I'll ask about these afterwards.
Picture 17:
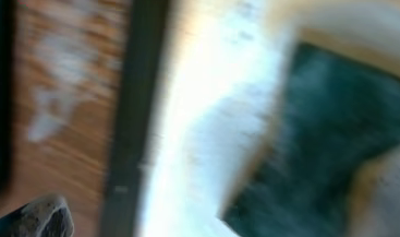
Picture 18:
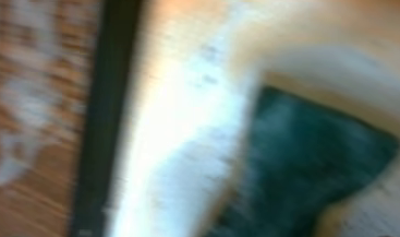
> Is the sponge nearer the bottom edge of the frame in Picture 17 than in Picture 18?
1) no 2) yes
1
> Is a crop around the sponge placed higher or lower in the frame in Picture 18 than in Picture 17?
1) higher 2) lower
2
